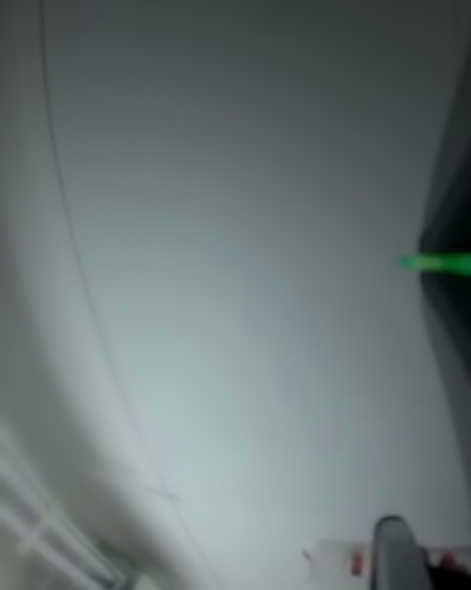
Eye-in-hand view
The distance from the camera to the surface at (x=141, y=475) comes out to 67.1 inches.
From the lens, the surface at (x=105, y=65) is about 27.4 inches away.
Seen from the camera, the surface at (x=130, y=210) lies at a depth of 34.3 inches.
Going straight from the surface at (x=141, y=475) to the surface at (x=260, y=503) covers 29.0 inches.
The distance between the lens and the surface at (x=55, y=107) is 31.8 inches.
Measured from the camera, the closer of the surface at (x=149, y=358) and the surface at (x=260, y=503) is the surface at (x=149, y=358).
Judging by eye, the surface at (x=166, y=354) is 43.0 inches from the camera.
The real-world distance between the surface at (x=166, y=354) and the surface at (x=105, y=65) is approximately 35.9 inches.
